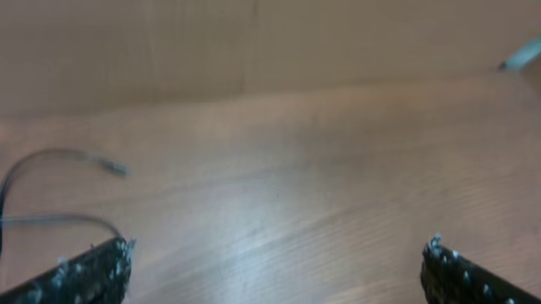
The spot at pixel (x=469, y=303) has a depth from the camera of 7.2 centimetres.
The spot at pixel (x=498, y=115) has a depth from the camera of 67.0 centimetres.
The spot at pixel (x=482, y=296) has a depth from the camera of 6.7 centimetres.
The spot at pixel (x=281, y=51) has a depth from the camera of 49.2 centimetres.
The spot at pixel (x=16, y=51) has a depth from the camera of 37.9 centimetres.
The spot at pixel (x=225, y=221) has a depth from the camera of 45.6 centimetres.
